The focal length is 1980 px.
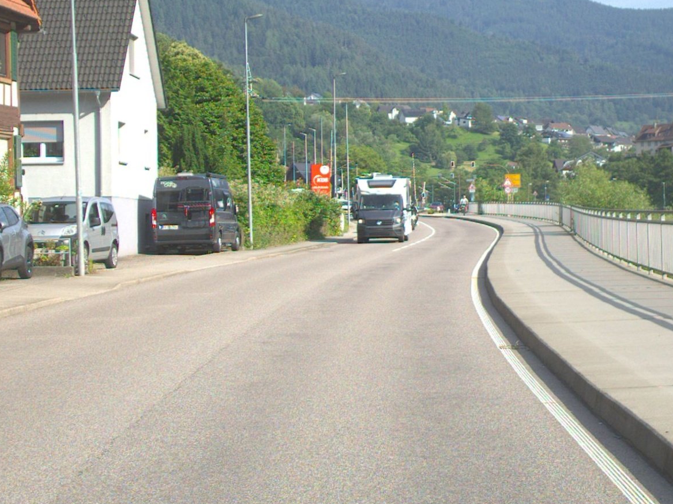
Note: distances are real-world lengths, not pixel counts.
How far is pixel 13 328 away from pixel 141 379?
8173 millimetres

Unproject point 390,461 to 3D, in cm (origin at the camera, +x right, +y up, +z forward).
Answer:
(33, -128, 1215)

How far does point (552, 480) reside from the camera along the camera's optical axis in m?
11.3

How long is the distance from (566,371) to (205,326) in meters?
8.12

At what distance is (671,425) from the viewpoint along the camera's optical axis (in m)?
12.4

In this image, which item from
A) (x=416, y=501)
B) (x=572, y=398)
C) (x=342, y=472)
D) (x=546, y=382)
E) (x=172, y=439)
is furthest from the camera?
(x=546, y=382)

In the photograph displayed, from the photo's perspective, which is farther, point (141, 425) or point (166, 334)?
point (166, 334)

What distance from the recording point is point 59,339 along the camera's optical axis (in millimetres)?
23290

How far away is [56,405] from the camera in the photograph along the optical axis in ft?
51.3

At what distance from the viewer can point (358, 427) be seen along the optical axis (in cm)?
1409

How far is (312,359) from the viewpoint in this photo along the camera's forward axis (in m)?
20.2

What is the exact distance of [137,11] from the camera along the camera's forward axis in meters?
60.4

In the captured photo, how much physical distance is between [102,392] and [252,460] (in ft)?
15.4

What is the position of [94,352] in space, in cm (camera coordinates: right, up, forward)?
(-259, -107, 2120)

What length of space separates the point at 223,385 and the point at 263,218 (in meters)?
51.7

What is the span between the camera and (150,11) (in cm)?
6056

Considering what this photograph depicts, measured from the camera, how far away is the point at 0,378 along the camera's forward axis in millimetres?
17973

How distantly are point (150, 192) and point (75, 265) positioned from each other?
67.0 ft

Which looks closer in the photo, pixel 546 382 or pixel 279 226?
pixel 546 382

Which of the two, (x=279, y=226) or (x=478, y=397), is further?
(x=279, y=226)

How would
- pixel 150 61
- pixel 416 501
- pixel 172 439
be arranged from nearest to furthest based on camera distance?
pixel 416 501 → pixel 172 439 → pixel 150 61

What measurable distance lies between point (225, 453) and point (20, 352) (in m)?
9.03

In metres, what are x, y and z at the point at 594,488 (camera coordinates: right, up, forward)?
(1.44, -1.31, 11.01)
